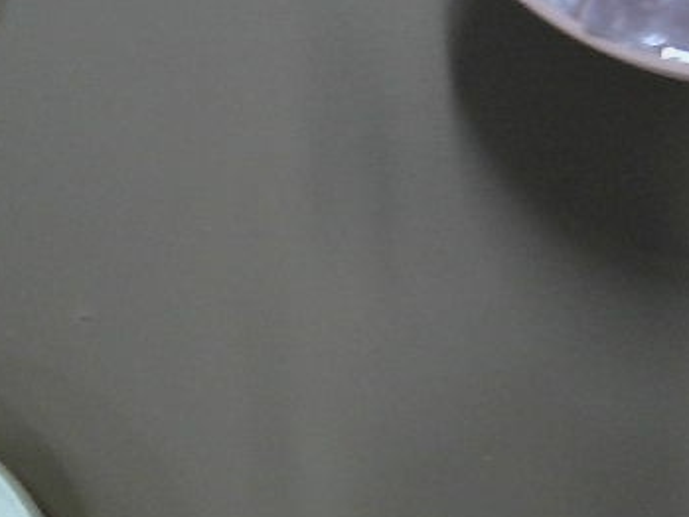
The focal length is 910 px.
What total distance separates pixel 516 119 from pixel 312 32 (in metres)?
0.087

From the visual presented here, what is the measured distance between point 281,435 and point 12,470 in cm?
11.6

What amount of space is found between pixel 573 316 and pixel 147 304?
16.7 centimetres

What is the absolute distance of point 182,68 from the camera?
37.1 centimetres

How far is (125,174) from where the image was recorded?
37.7cm

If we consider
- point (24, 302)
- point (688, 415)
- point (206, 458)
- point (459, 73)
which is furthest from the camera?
point (24, 302)

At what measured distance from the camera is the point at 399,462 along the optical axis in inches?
13.31

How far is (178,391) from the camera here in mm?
366

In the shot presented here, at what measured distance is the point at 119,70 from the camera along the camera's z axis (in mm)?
379

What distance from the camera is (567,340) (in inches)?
12.62

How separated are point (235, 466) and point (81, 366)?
3.00 inches

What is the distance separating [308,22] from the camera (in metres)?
0.356

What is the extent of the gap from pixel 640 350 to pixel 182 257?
7.04 inches

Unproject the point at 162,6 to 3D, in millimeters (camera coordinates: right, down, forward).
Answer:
(-72, -101, 375)

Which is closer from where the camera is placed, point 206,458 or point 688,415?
point 688,415

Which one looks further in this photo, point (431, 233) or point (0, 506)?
point (0, 506)

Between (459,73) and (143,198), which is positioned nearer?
(459,73)

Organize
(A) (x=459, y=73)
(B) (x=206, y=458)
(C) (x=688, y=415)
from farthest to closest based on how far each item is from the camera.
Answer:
(B) (x=206, y=458), (A) (x=459, y=73), (C) (x=688, y=415)

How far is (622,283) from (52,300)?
0.227m

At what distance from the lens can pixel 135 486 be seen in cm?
37.0

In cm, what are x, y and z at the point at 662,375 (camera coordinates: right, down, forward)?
(11.1, 4.1, 31.0)

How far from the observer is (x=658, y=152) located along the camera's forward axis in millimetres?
313

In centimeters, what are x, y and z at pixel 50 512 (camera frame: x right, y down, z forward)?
(-11.6, 10.1, 38.2)
